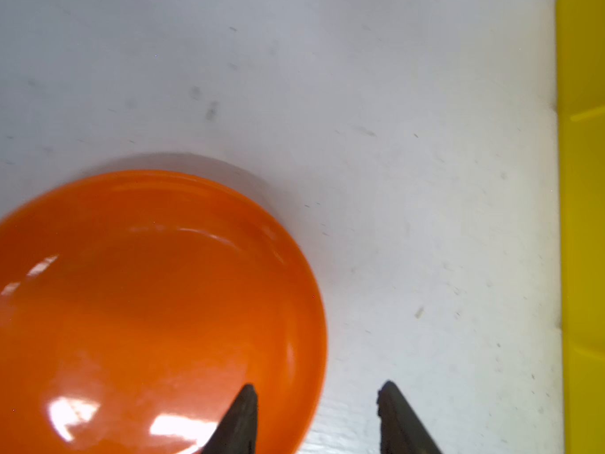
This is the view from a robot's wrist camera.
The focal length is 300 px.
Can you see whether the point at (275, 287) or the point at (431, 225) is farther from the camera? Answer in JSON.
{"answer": "point at (431, 225)"}
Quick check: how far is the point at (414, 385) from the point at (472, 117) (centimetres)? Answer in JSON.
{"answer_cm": 16.4}
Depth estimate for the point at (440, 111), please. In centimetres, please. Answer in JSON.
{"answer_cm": 18.6}
